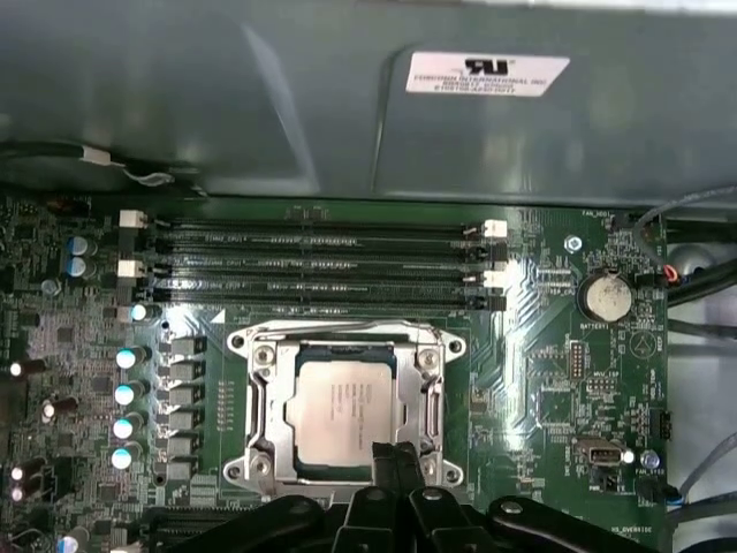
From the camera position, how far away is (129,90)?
10.9 cm

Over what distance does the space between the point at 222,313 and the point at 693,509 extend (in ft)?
0.668

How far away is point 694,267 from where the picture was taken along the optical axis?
0.218m

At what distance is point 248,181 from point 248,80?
9.1 centimetres

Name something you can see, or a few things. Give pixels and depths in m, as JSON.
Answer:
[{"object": "cpu cover", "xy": [427, 392], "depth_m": 0.192}, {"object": "round coin battery", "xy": [607, 296], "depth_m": 0.196}]

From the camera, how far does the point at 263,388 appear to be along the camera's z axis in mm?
191

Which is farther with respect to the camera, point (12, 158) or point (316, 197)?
point (316, 197)

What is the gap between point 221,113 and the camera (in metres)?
0.121

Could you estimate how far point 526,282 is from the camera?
201 mm

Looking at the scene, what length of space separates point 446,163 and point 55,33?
0.352ft

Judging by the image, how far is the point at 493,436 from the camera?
19.8 centimetres

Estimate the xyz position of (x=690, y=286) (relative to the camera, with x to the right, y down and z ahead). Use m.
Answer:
(0.151, 0.002, 0.212)

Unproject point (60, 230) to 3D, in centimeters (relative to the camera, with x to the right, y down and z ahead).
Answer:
(-13.5, -2.2, 19.7)

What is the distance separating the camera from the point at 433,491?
0.385ft

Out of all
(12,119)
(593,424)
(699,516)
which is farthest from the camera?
(593,424)

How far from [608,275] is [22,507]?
0.269m

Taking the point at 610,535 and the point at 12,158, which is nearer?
the point at 610,535

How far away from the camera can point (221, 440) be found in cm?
19.5
